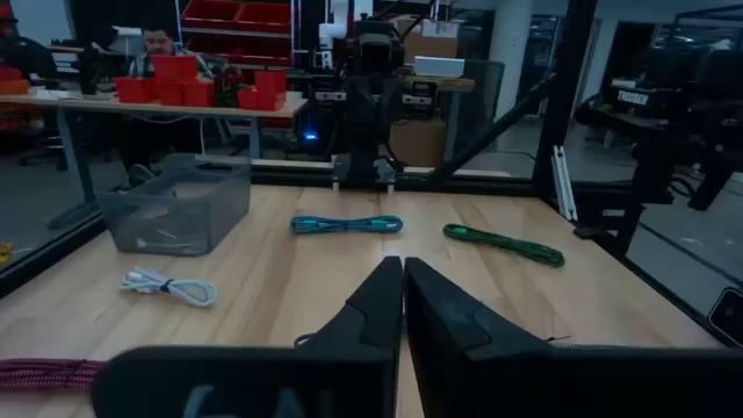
[request] How far sideways must you move the gripper to be aligned with the translucent grey bin at (171, 218) in mm? Just the number. Positive means right.
[reply] -258
[request] With 100 millimeters more along my pointing direction, would I still be short of the translucent grey bin at (171, 218)?
[reply] yes
